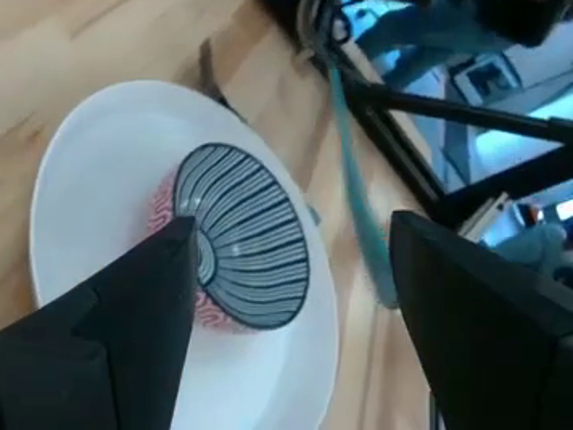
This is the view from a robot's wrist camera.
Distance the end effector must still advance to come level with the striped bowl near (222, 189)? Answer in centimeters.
24
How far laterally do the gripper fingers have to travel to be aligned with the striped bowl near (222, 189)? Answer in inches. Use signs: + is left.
1
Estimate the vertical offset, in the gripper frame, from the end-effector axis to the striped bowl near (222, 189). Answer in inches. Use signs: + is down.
4
